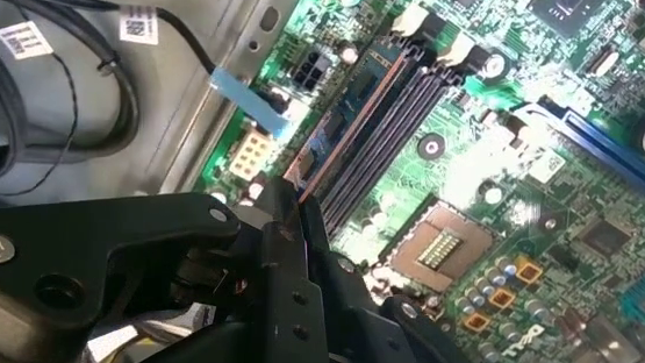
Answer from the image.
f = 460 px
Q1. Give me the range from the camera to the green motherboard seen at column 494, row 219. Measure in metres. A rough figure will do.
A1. 0.22 m

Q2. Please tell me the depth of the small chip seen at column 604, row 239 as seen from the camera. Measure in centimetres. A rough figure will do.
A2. 22 cm

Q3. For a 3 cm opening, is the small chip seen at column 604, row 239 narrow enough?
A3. yes

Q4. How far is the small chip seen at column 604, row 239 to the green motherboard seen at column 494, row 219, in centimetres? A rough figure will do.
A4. 6 cm

